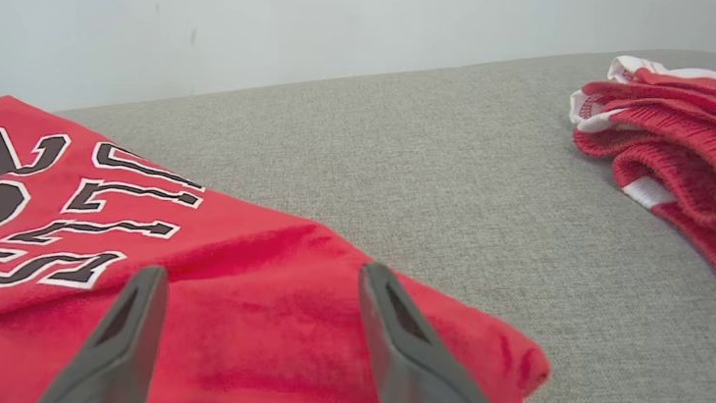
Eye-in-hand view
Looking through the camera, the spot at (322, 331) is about 133 millimetres away.
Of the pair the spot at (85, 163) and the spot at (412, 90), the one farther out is the spot at (412, 90).
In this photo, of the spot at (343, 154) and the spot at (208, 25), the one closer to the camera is the spot at (343, 154).
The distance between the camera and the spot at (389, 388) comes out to 85 millimetres.
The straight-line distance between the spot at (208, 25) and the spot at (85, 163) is 367 millimetres.
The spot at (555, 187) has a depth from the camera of 250 millimetres.
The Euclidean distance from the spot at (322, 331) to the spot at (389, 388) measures 51 millimetres.
